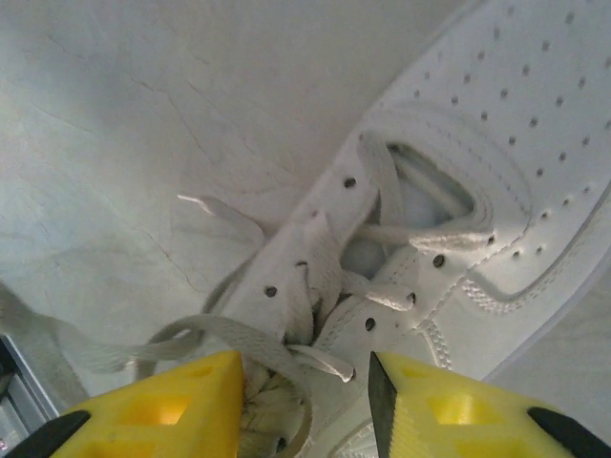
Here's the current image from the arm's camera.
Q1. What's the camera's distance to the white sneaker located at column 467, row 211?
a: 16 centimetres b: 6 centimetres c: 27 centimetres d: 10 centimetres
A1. d: 10 centimetres

